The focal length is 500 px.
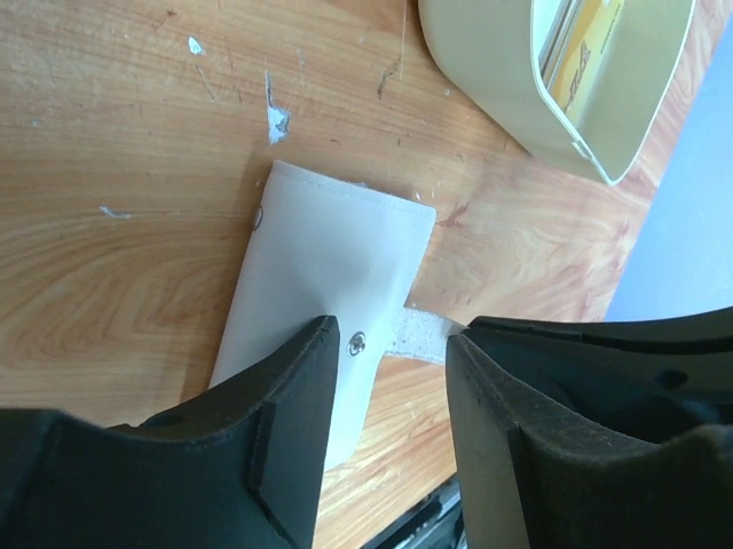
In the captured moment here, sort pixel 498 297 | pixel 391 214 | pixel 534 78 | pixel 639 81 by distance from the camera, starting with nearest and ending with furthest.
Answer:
pixel 534 78, pixel 391 214, pixel 639 81, pixel 498 297

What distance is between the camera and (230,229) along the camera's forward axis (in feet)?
0.437

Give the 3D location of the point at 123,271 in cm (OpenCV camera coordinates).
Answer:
(-5.6, -0.1, 11.5)

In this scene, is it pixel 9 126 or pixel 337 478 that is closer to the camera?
pixel 9 126

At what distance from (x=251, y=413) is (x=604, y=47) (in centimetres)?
27.1

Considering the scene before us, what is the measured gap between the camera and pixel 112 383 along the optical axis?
0.405 ft

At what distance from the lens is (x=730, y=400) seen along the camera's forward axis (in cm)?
13.4

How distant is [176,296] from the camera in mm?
128

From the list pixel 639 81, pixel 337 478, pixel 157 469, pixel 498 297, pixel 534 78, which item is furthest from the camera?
pixel 498 297

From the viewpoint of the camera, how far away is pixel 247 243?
13.9 cm

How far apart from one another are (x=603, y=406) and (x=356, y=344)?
0.090m

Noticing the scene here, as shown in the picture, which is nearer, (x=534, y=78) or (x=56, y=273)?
(x=56, y=273)

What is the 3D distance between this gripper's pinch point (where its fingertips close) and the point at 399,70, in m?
0.087

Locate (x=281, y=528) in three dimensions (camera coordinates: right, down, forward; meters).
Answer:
(-0.018, 0.053, 0.102)

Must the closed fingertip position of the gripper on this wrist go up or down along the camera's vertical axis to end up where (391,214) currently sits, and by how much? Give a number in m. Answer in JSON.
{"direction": "up", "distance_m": 0.040}

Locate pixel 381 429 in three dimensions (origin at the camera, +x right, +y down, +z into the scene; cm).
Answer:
(0.8, 7.9, 25.1)

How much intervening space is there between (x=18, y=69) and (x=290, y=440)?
0.087 meters

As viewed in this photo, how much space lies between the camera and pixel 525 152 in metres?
0.260

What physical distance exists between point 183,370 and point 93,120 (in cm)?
7.0

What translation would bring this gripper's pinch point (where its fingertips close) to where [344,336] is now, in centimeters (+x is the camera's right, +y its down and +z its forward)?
(-1.2, 0.1, 1.9)

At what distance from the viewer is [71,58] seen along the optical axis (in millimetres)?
92

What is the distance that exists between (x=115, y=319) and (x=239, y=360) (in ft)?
0.121

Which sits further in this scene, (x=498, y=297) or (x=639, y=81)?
(x=498, y=297)

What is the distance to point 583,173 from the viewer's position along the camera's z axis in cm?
23.5

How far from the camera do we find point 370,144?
0.536 feet

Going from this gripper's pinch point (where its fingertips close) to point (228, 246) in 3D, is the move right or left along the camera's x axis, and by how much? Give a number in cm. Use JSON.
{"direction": "left", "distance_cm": 4.2}

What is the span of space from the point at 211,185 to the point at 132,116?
0.025m
